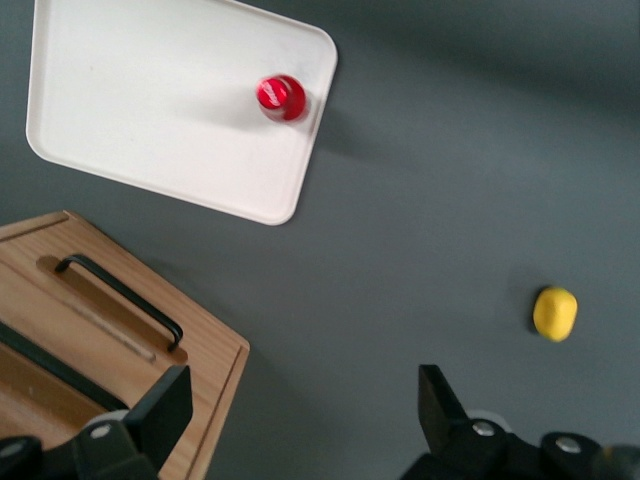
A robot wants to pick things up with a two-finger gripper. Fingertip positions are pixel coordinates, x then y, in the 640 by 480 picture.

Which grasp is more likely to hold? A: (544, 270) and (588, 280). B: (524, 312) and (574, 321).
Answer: B

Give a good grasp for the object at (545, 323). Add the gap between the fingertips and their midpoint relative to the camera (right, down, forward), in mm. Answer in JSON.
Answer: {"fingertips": [[536, 334], [559, 283]], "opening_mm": 88, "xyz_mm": [342, 106, 586]}

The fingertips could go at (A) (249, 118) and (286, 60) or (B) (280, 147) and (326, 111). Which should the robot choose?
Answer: A

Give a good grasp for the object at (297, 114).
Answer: [[264, 120], [297, 77]]

